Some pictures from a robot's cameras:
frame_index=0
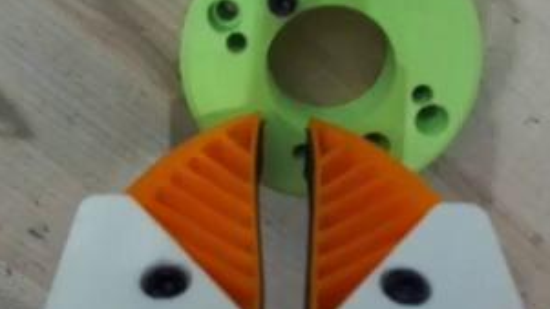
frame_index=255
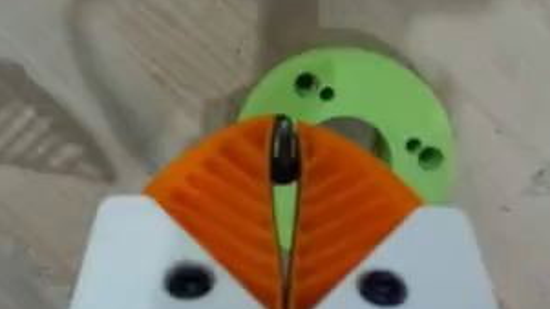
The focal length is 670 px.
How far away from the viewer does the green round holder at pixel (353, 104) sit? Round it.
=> 26cm.
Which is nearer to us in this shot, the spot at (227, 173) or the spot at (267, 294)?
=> The spot at (267, 294).
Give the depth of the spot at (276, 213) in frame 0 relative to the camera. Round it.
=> 23cm.
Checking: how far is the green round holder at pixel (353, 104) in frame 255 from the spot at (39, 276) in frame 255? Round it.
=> 16cm.
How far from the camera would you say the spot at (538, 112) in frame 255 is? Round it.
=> 28cm.
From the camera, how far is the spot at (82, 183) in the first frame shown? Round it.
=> 24cm.
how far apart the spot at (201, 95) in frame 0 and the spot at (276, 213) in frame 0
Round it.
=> 6cm.
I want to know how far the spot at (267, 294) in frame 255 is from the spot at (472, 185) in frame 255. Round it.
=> 17cm.
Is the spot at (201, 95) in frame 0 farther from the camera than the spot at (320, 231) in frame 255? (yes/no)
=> Yes.
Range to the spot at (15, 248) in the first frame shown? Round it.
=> 25cm.
